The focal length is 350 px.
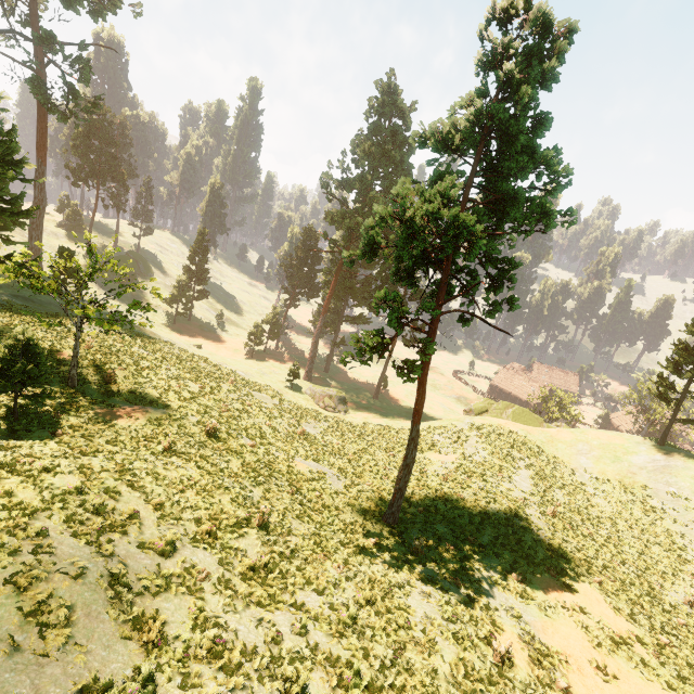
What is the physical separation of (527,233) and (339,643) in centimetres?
1540

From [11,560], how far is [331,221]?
51077mm

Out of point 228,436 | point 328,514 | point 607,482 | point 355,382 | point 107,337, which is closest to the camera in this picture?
point 328,514

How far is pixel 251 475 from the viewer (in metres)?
16.3

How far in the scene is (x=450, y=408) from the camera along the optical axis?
2694 inches

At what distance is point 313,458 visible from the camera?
77.1 feet

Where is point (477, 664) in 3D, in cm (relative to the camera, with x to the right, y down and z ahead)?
(377, 916, 1002)

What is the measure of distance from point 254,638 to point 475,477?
21761 millimetres

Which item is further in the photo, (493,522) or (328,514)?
(493,522)

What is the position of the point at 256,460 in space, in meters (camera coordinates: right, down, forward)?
(-4.63, 5.79, 17.73)

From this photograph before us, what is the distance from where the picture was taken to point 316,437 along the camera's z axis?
29.0m

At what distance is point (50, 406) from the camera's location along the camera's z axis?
49.2 feet

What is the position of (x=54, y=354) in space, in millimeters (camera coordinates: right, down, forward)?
(-16633, 401, 19750)

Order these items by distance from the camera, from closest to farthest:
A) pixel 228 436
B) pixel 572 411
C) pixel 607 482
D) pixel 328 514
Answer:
1. pixel 328 514
2. pixel 228 436
3. pixel 607 482
4. pixel 572 411

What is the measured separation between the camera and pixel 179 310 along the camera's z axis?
6438cm

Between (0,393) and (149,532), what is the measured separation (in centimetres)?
738

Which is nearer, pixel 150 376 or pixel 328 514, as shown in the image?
pixel 328 514

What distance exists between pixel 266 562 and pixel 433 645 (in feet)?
18.5

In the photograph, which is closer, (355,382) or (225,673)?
(225,673)

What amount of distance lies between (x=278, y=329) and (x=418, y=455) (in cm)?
3802

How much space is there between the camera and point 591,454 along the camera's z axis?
33.5 meters

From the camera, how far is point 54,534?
27.9 ft

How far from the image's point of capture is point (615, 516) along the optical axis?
26.2 metres
